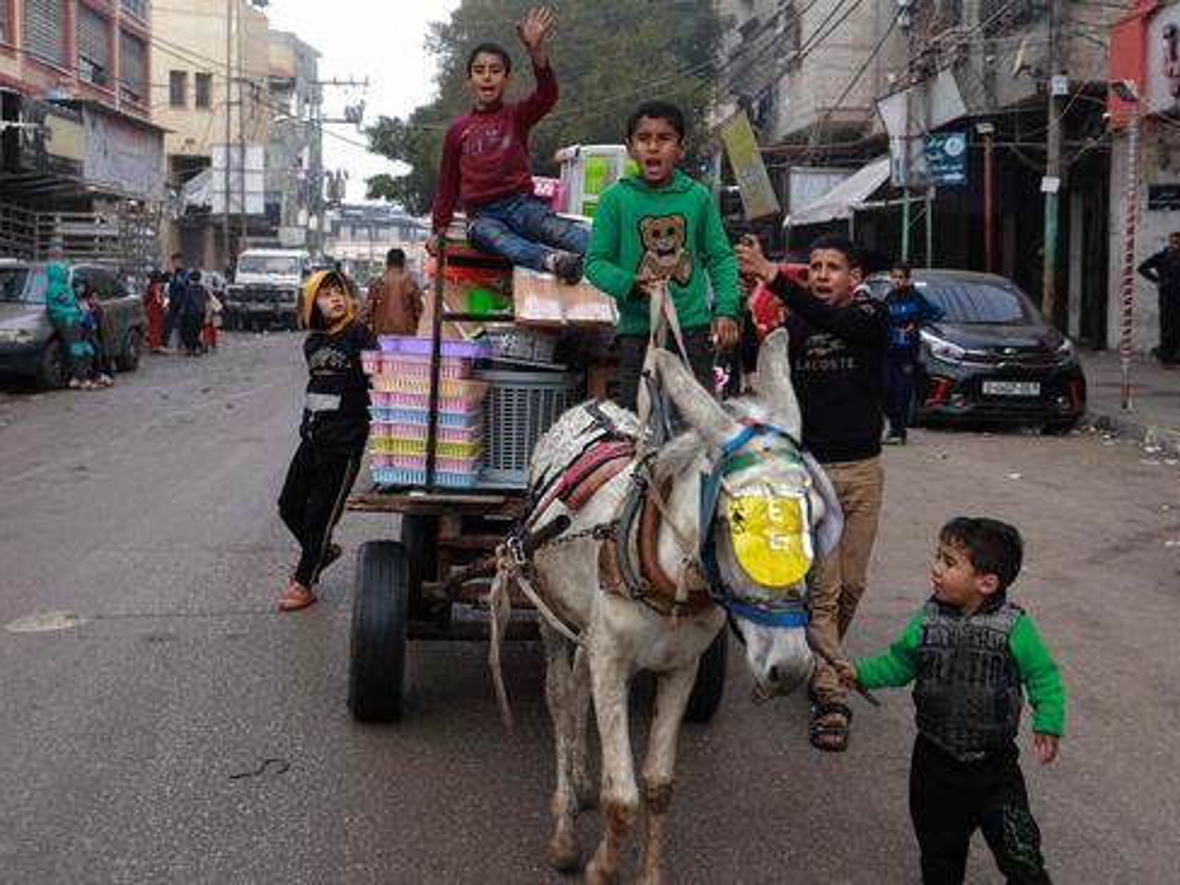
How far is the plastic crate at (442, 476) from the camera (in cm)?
524.6
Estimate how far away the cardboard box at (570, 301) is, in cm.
540.2
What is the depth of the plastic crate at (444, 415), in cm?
519.9
